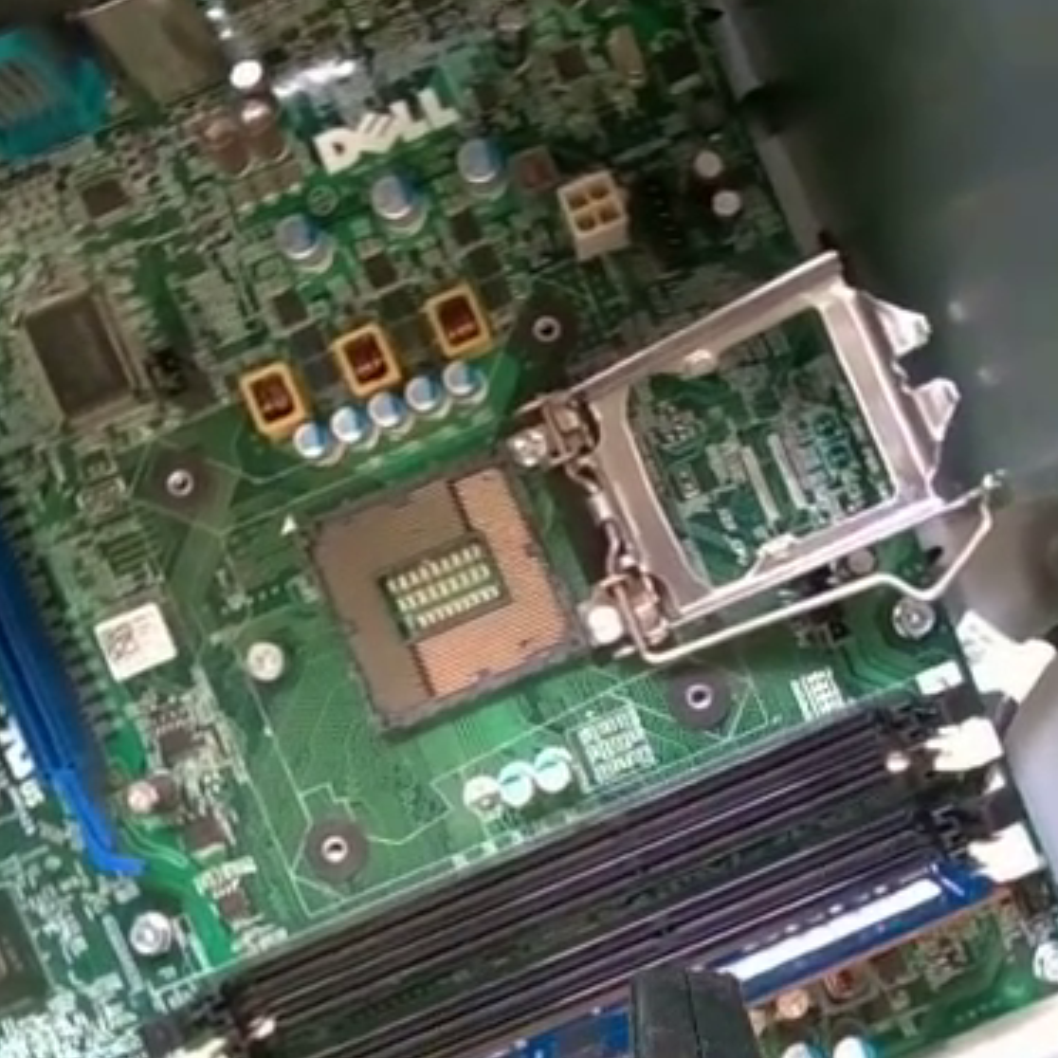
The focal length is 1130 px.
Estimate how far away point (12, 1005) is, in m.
0.215
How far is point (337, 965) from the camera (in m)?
0.209
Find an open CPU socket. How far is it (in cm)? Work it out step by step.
Location: (442, 595)
Edge pixels: (401, 494), (486, 693)
Size in the image = sqrt((486 - 401)^2 + (693 - 494)^2) = 216 px
Real size ≈ 4.0 cm
Depth = focal length * real size / size in the image = 1130 * 4.0 / 216 = 20.9 cm
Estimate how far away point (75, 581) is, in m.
0.212
